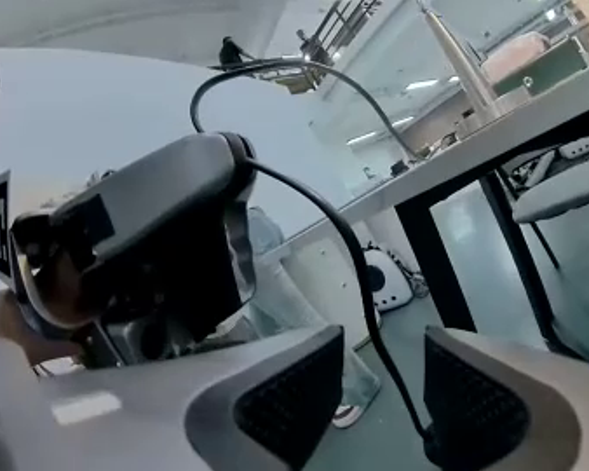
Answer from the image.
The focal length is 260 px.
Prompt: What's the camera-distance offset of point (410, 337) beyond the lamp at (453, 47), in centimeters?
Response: 88.6

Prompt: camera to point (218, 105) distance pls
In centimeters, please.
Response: 198.3

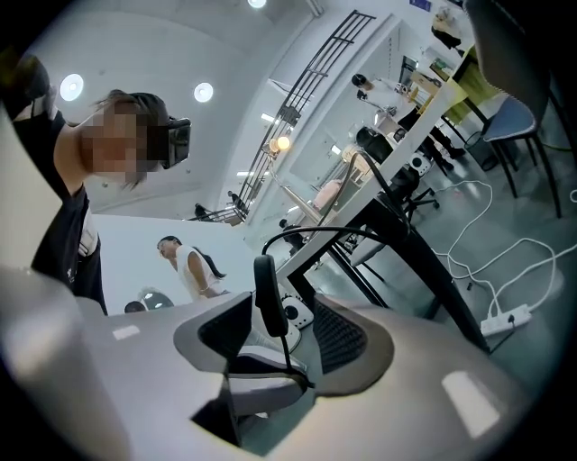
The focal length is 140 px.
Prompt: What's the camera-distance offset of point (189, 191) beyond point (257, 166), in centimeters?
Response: 92.9

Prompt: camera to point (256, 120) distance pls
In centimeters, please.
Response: 424.7

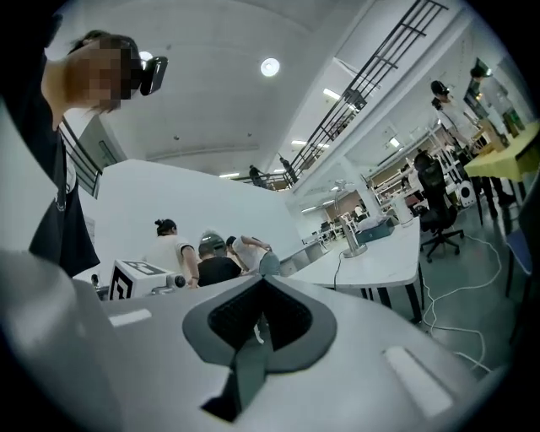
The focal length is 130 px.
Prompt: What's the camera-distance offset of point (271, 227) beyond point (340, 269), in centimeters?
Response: 197.9

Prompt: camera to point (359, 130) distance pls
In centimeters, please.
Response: 222.5

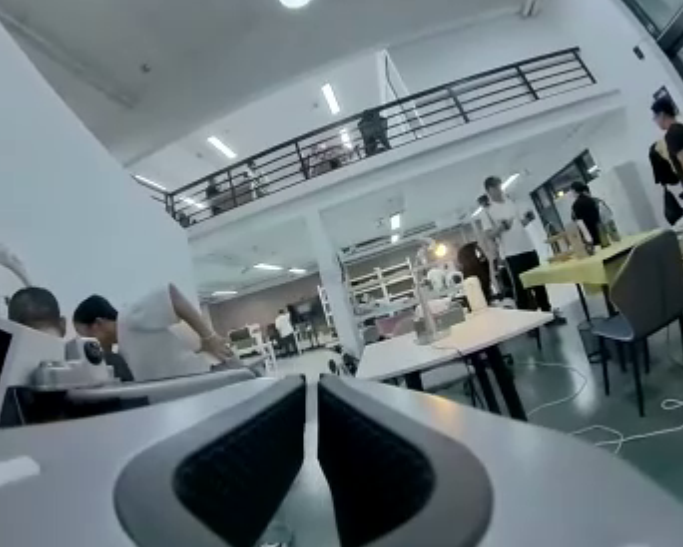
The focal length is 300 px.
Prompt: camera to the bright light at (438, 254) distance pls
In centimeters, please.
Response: 127.8

